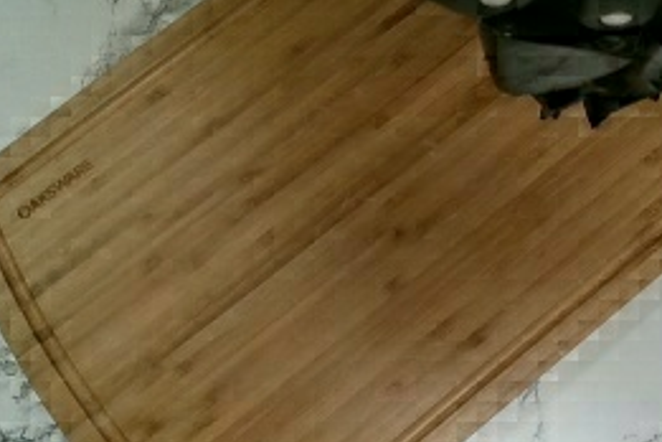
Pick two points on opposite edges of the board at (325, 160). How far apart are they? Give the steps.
Physical span ≈ 29.0 cm
Edge pixels: (196, 8), (519, 389)
Span in the image = √((519 - 196)² + (389 - 8)²) = 499 px
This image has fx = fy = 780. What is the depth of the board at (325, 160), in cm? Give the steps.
Depth = focal length × physical span / span in the image = 780 × 29.0 / 499 = 45.3 cm
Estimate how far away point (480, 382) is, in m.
0.41
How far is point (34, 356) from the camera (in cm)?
42.8
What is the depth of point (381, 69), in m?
0.45
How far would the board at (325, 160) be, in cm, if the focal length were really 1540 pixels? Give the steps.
Depth = focal length × physical span / span in the image = 1540 × 29.0 / 499 = 89.5 cm
